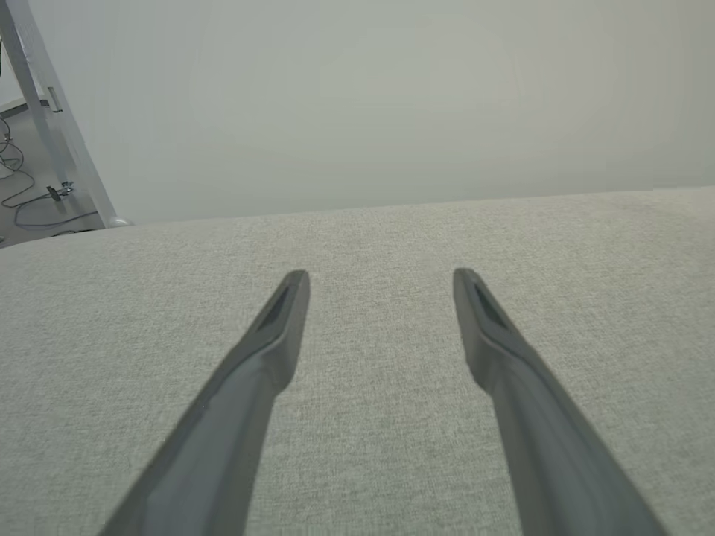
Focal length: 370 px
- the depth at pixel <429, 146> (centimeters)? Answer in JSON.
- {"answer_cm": 56.4}
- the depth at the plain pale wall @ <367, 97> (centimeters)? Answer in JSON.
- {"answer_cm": 51.7}
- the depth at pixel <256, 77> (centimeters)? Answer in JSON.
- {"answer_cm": 49.6}
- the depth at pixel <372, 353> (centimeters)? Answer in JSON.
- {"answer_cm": 21.3}
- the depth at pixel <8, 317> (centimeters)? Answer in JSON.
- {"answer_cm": 25.9}
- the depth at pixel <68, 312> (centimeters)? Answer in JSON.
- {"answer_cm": 25.7}
